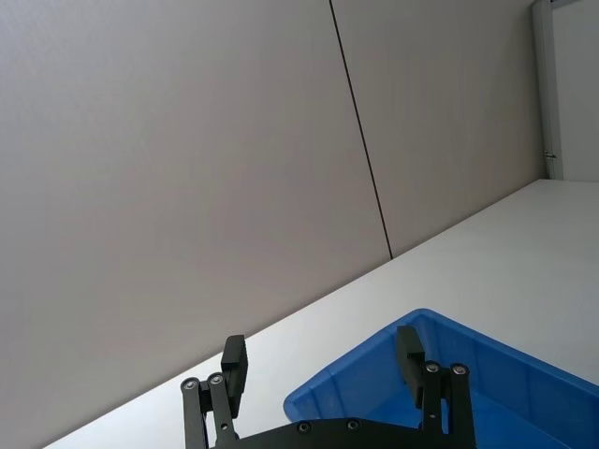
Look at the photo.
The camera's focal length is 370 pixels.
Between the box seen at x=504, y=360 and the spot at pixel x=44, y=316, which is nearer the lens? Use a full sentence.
Checking the spot at pixel x=44, y=316 against the box seen at x=504, y=360, the one with less depth is the box seen at x=504, y=360.

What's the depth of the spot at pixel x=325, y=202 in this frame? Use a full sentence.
From the lens, the spot at pixel x=325, y=202 is about 584 mm away.

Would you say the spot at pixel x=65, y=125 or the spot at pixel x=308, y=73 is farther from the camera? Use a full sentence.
Given the spot at pixel x=65, y=125 and the spot at pixel x=308, y=73, the farther one from the lens is the spot at pixel x=308, y=73.

